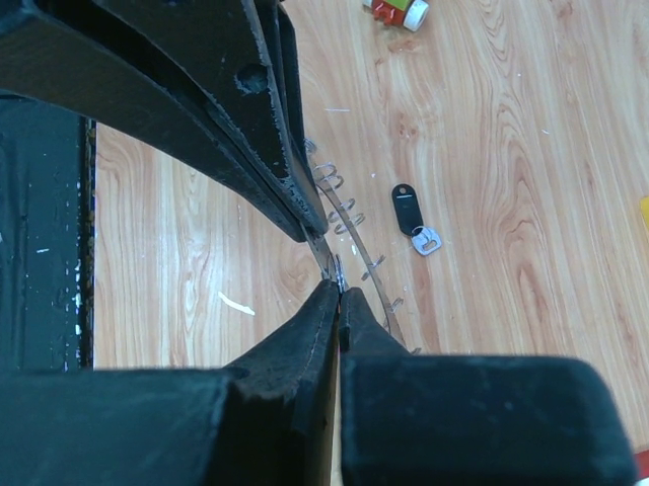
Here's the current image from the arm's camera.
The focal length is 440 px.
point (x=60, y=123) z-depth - 15in
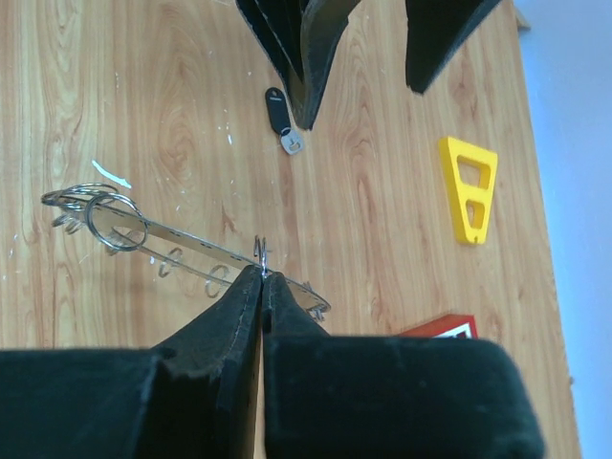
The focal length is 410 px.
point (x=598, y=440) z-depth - 24in
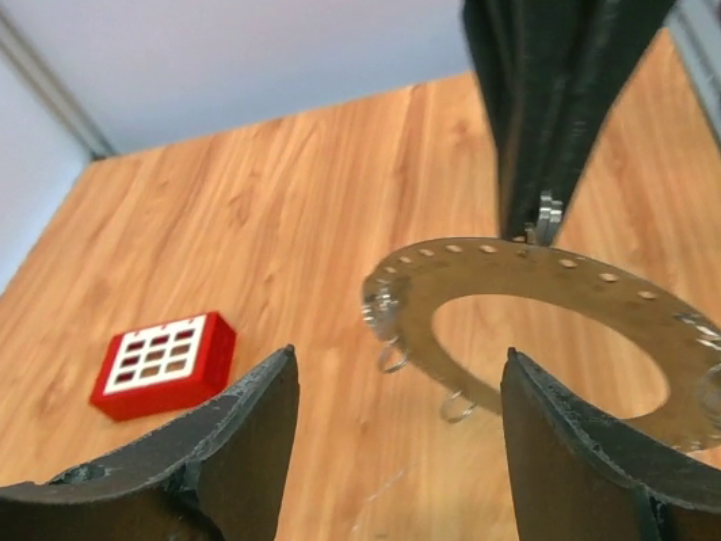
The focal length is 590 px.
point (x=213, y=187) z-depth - 25in
